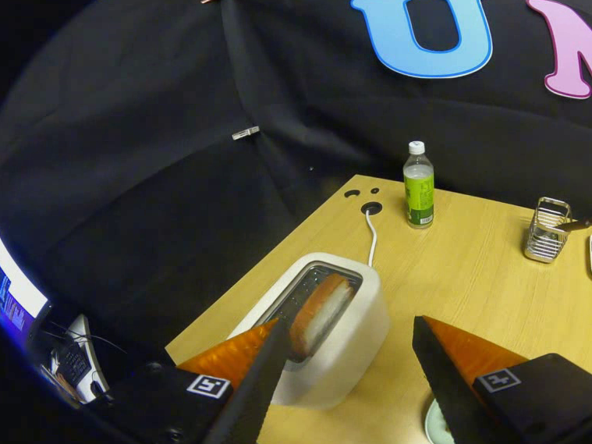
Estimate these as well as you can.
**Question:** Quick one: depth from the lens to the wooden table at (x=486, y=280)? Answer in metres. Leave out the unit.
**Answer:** 0.353

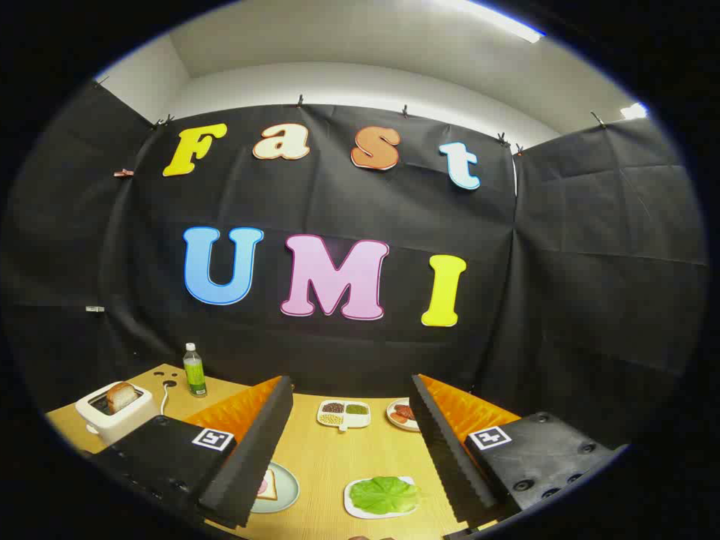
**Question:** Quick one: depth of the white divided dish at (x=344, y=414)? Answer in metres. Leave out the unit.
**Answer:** 0.607

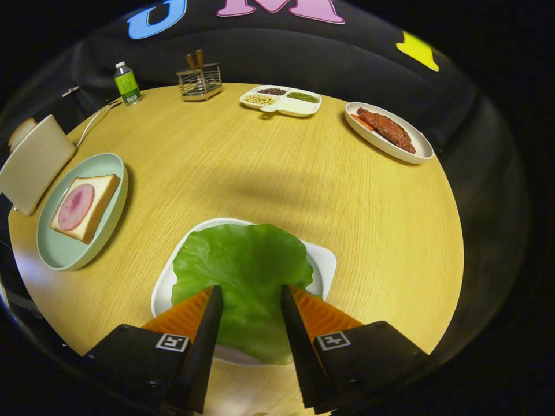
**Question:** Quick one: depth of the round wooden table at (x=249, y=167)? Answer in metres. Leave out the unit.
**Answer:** 0.234

